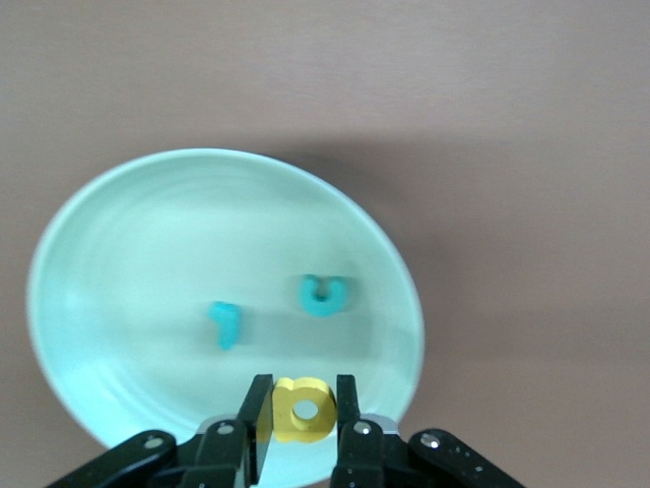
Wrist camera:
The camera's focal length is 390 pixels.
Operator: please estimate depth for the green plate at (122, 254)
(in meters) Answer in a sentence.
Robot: Measured from the camera, the green plate at (122, 254) is 0.205 m away.
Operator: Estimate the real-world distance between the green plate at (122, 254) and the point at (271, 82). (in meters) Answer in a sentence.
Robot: The direct distance between the green plate at (122, 254) and the point at (271, 82) works out to 0.116 m.
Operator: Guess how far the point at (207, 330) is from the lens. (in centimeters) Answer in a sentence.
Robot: The point at (207, 330) is at a depth of 22.0 cm.
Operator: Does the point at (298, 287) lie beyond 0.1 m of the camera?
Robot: Yep
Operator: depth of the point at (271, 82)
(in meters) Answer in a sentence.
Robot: The point at (271, 82) sits 0.183 m from the camera.
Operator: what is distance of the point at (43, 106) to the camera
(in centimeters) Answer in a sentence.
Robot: From the viewpoint of this photo, the point at (43, 106) is 19.0 cm away.
